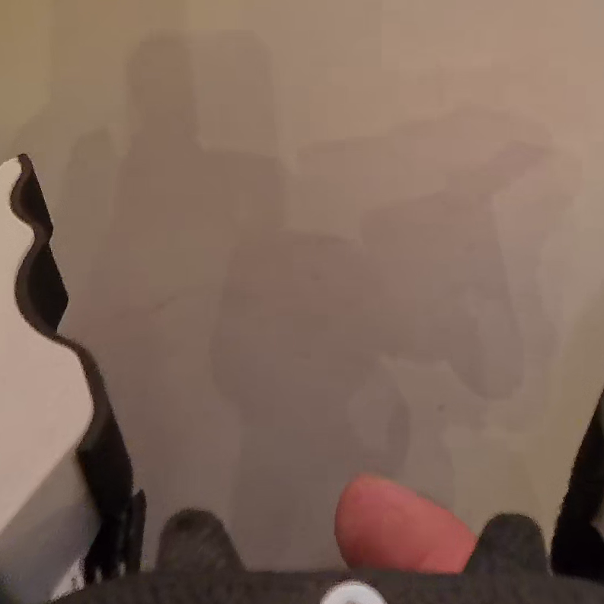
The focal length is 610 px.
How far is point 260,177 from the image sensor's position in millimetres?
198

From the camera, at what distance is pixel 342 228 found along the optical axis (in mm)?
186

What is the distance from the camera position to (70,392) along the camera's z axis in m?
0.078

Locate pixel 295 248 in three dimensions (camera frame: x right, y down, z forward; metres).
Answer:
(-0.001, -0.017, 0.188)

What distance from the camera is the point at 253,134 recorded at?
0.665 ft

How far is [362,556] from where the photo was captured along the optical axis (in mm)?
136

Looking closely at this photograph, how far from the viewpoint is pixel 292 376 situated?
0.178 m

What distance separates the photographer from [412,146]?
18.9 cm

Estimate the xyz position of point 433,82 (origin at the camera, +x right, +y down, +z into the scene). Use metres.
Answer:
(0.045, -0.074, 0.193)

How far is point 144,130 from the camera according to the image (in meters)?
0.213

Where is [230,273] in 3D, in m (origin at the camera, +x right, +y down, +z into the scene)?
(-0.021, -0.010, 0.191)

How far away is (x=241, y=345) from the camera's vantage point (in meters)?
0.184
